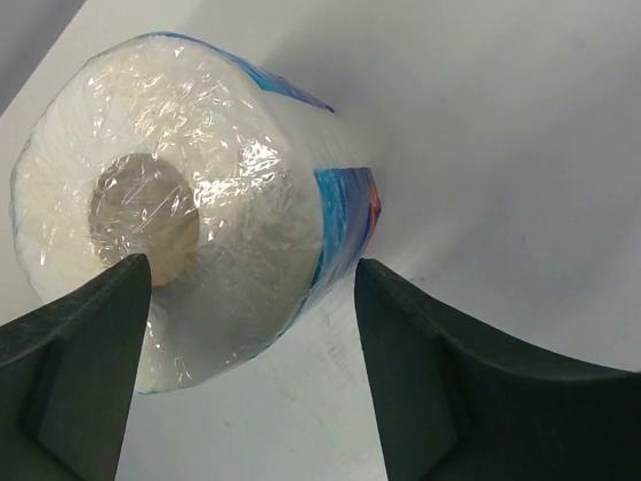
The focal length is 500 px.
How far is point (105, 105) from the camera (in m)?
0.144
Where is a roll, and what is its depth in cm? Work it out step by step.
Position in the image: (190, 166)
Edges: (64, 85), (301, 313)
Apparent span = √((301 − 64)² + (313 − 85)²) = 329 px
Actual span ≈ 9.8 cm
Distance = focal length × actual span ÷ apparent span = 500 × 9.8 ÷ 329 = 14.9 cm
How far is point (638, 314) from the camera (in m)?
0.192
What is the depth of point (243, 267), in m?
0.134
